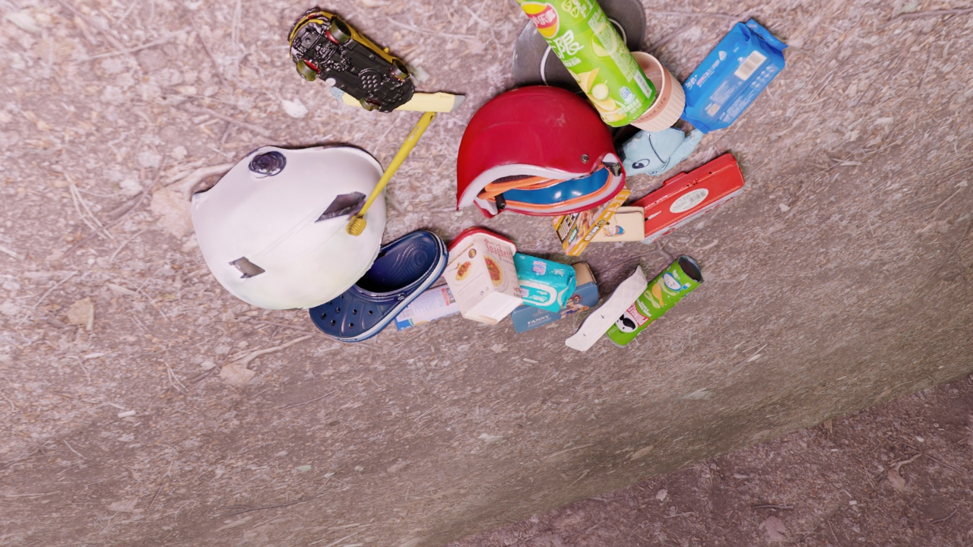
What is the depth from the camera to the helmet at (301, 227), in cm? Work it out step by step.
Edge pixels: (191, 222), (385, 222)
Physical size across the line of sight ~ 25.2 cm
Apparent size = 385 - 191 = 194 px
Focal length ~ 700 px
Depth = focal length * physical size / apparent size = 700 * 25.2 / 194 = 90.9 cm
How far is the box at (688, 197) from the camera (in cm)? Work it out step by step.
Edge pixels: (644, 220), (740, 167)
Physical size across the line of sight ~ 18.8 cm
Apparent size = sqrt((740 - 644)**2 + (220 - 167)**2) = 110 px
Depth = focal length * physical size / apparent size = 700 * 18.8 / 110 = 119.6 cm
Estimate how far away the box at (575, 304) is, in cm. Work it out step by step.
Edge pixels: (510, 317), (597, 286)
Physical size across the line of sight ~ 17.2 cm
Apparent size = sqrt((597 - 510)**2 + (317 - 286)**2) = 92 px
Depth = focal length * physical size / apparent size = 700 * 17.2 / 92 = 130.9 cm
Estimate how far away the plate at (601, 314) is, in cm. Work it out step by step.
Edge pixels: (645, 276), (572, 348)
Physical size across the line of sight ~ 19.5 cm
Apparent size = sqrt((645 - 572)**2 + (348 - 276)**2) = 103 px
Depth = focal length * physical size / apparent size = 700 * 19.5 / 103 = 132.5 cm
